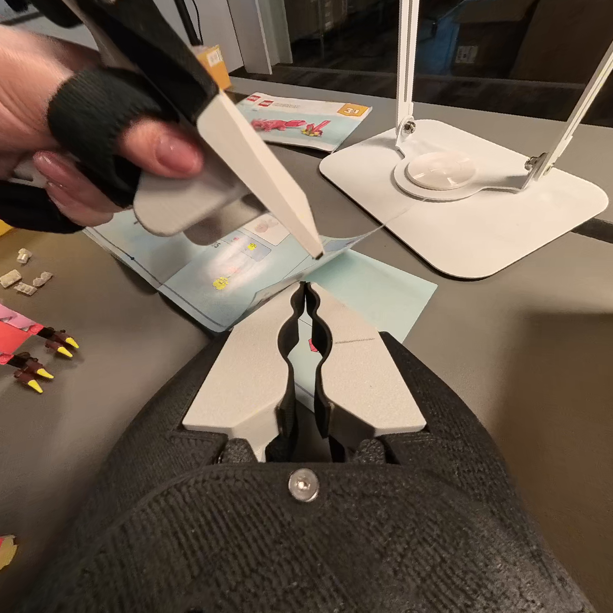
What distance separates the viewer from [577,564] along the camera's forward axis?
10.6 centimetres

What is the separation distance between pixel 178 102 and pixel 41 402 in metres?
0.22

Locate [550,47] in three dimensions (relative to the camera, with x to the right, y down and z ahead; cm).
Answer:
(157.2, -166.9, 165.5)

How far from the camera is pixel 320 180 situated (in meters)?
0.29

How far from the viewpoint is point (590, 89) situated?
0.16 m

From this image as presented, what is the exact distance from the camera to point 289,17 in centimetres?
275.1

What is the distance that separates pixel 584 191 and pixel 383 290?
196 mm

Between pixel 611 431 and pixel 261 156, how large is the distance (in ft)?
0.68

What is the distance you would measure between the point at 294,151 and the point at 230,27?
3606mm

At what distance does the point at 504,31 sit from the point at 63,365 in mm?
3032

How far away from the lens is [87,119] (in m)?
0.09

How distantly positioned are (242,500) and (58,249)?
0.37 m

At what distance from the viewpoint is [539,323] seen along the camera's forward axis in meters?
0.16

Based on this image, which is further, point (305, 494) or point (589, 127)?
point (589, 127)

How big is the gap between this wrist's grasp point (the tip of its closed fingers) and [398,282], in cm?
8.3

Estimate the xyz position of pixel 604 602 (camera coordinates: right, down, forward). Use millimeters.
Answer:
(115, 114, 99)

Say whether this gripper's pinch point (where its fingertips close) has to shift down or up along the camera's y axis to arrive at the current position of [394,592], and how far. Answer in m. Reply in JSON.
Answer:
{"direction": "down", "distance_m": 0.056}

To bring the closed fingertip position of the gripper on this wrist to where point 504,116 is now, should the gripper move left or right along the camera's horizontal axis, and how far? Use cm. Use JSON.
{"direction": "right", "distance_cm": 23.6}

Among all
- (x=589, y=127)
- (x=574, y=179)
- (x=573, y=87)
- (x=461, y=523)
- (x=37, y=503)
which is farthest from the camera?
(x=573, y=87)

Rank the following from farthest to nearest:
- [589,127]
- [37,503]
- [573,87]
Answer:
[573,87] → [589,127] → [37,503]

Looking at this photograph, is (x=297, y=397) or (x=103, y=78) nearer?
(x=103, y=78)

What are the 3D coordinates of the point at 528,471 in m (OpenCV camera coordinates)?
(0.107, 0.080, 0.124)

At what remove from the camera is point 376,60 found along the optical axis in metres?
2.53

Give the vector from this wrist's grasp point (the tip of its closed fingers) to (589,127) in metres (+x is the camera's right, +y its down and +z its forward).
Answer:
(0.297, -0.174, 0.116)

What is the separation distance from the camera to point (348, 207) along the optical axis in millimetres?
255

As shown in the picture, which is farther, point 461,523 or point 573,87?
point 573,87

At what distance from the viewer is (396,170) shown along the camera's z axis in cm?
26.3
